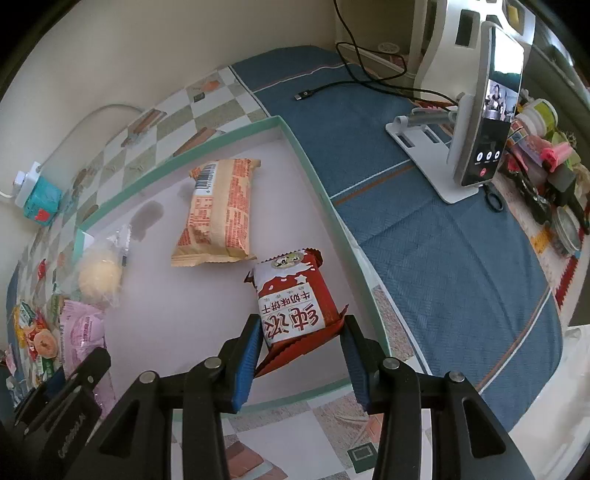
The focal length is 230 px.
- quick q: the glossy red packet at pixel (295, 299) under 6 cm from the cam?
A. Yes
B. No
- B.
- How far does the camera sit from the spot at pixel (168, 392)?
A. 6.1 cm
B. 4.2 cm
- A.
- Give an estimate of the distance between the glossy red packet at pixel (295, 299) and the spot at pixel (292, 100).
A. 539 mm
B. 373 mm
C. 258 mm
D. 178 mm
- C.
